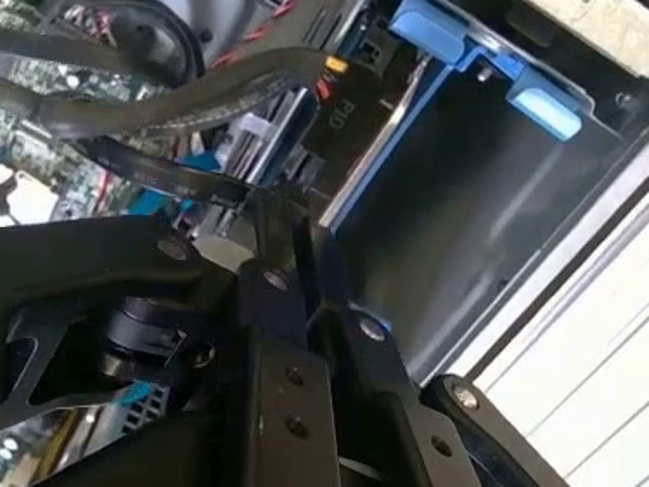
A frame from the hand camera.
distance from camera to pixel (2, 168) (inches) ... 12.1
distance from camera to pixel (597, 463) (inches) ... 15.9
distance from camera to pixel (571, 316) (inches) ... 14.3
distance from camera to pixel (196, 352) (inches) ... 4.5
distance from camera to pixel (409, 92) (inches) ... 6.6
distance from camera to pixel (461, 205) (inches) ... 9.2
